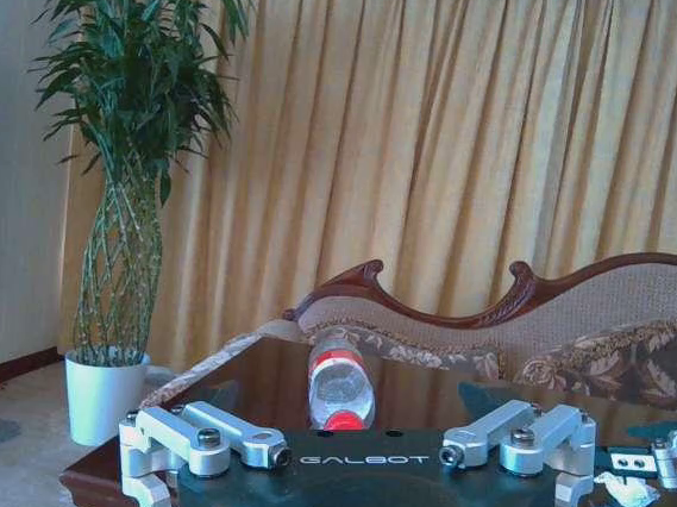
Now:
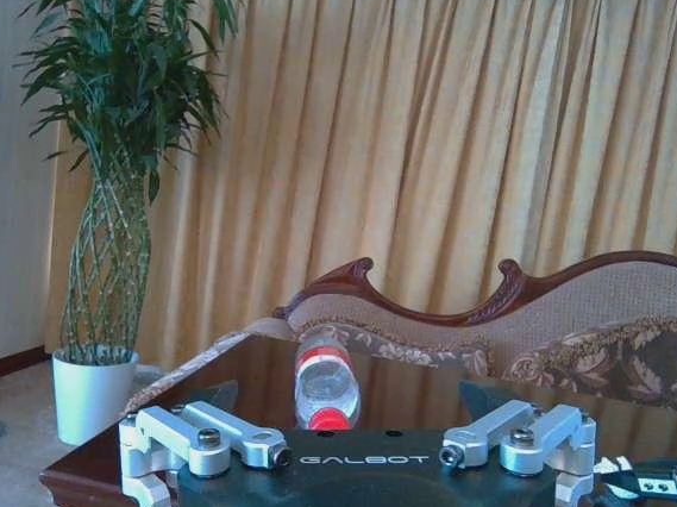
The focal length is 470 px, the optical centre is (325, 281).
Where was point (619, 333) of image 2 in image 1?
[632, 336]
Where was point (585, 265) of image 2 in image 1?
[598, 267]
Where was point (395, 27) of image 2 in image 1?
[405, 30]
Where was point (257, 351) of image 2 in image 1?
[268, 353]
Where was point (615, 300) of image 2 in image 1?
[629, 303]
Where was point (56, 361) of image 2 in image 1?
[69, 362]
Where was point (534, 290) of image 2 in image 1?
[546, 293]
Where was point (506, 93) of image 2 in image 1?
[517, 94]
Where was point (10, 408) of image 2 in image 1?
[23, 409]
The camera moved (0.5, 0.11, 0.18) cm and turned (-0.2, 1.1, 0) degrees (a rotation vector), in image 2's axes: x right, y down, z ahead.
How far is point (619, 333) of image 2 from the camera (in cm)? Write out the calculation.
Same point in image 1: (632, 336)
Lens distortion: small
Corrected for the turn = (632, 336) rotated by (0.2, -1.1, 0) degrees = (619, 334)
Shift in y = 334 − 333 = 1 px, too small to triangulate
Depth by eye ≈ 153.2 cm
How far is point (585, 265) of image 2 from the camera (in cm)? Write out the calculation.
Same point in image 1: (598, 267)
Lens distortion: small
Corrected for the turn = (598, 267) rotated by (0.2, -1.1, 0) degrees = (586, 266)
Shift in x = 586 − 585 = 1 px, too small to triangulate
Depth by eye ≈ 176.4 cm
